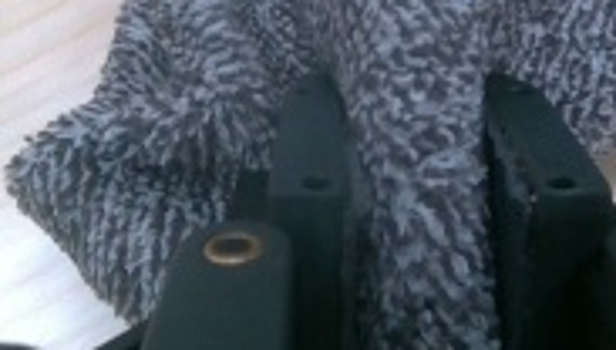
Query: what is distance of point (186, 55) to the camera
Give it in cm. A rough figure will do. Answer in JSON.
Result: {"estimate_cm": 10}
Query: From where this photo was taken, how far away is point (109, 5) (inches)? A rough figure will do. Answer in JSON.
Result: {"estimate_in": 6}
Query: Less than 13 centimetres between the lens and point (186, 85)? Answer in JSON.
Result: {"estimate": true}
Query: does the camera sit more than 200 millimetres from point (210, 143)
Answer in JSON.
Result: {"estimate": false}
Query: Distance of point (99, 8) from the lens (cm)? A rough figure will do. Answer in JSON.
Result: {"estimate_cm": 14}
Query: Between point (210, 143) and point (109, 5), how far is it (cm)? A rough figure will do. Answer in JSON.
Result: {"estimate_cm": 6}
